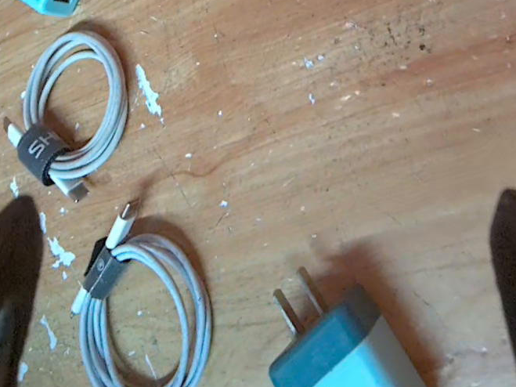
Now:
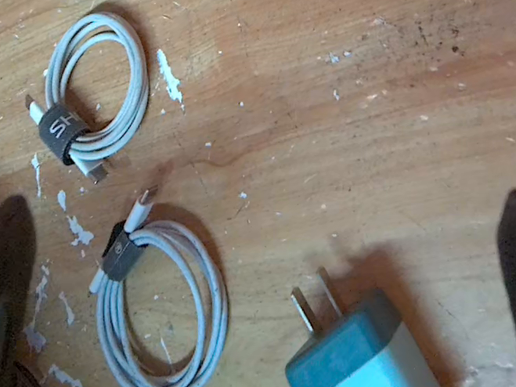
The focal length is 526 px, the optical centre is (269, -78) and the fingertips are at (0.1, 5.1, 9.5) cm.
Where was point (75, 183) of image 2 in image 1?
[55, 204]
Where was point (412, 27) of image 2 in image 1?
[381, 29]
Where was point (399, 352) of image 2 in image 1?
[379, 344]
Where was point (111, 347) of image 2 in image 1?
[95, 368]
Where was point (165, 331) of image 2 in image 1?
[150, 347]
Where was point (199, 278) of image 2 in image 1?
[183, 289]
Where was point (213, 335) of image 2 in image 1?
[197, 346]
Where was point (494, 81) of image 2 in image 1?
[460, 75]
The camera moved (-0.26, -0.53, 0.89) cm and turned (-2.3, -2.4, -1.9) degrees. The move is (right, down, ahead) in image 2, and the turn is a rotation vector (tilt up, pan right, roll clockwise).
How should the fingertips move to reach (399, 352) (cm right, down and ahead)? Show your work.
Same point in image 1: (379, 344)
Lens distortion: small
Without the rotation = (379, 344) rotated by (2.3, 2.4, 1.9) degrees = (385, 318)
Disparity in y = 318 - 352 = -34 px
Pixels from centre = 318 - (-78) = 396 px
Depth = (focal length · move down - pixels from centre · move ahead) / disparity = (526 · (-0.53) - 396 · 0.89) / (-34) = (-278.78 - 352.44) / (-34) = -631.22 / (-34) = 18.6 cm
Right of the camera ≈ 4.6 cm
Down from the camera ≈ 14.2 cm
Offset = (right, down, depth) - fingertips = (4.6, 14.2, 18.6) - (0.1, 5.1, 9.5) = (4.5, 9.1, 9.1) cm
Between the fingers? no
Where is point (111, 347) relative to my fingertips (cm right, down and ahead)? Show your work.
Same point in image 1: (95, 368)
Lens distortion: small
Without the rotation = (95, 368) rotated by (2.3, 2.4, 1.9) degrees = (111, 322)
Disparity in y = 322 - 347 = -25 px
Pixels from centre = 322 - (-78) = 400 px
Depth = (focal length · move down - pixels from centre · move ahead) / disparity = (526 · (-0.53) - 400 · 0.89) / (-25) = (-278.78 - 356) / (-25) = -634.78 / (-25) = 25.4 cm
Right of the camera ≈ -7.6 cm
Down from the camera ≈ 19.2 cm
Offset = (right, down, depth) - fingertips = (-7.6, 19.2, 25.4) - (0.1, 5.1, 9.5) = (-7.7, 14.1, 15.9) cm
Between the fingers? no
